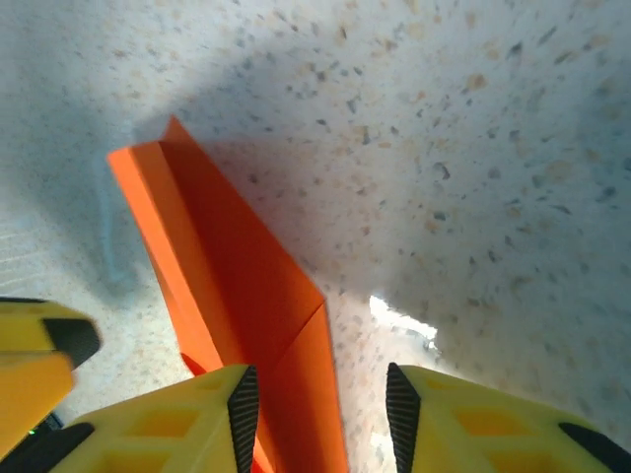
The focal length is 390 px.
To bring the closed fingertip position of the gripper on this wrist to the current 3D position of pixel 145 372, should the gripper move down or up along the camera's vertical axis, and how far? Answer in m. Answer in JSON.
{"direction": "down", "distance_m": 0.041}

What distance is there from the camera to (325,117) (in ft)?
0.34

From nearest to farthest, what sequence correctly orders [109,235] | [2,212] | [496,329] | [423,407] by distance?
[423,407] → [496,329] → [109,235] → [2,212]

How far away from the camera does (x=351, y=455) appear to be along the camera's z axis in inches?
5.05

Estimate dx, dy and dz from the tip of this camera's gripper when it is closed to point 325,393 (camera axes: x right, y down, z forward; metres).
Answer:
(0.001, 0.015, 0.031)

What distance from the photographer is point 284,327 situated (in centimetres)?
12.5

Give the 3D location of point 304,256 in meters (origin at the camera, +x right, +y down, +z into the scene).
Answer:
(-0.004, 0.005, 0.122)

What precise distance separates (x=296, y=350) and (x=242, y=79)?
8.7cm

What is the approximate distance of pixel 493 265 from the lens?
8.6 centimetres

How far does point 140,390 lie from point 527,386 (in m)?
0.21

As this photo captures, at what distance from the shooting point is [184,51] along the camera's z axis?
135 mm

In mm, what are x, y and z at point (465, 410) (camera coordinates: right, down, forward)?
(27, 30, 68)

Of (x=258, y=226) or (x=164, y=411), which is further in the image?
(x=258, y=226)

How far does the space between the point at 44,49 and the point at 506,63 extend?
0.24m

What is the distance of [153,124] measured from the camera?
15.7 cm

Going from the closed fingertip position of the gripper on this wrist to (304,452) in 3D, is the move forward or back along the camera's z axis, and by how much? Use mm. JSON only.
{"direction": "forward", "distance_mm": 31}

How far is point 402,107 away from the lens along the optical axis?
0.09 meters

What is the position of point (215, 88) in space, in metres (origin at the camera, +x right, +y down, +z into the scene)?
(-0.034, -0.052, 0.130)

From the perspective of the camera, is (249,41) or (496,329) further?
(249,41)

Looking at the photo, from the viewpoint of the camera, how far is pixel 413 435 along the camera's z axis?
7.1 centimetres

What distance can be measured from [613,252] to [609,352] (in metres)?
0.02

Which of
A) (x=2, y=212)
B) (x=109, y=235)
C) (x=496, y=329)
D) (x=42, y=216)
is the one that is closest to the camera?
(x=496, y=329)

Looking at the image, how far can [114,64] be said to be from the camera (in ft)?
0.54

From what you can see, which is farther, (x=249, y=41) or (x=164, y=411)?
(x=249, y=41)

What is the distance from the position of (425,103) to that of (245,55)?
6.2 centimetres

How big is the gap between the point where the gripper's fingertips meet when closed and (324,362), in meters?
0.03
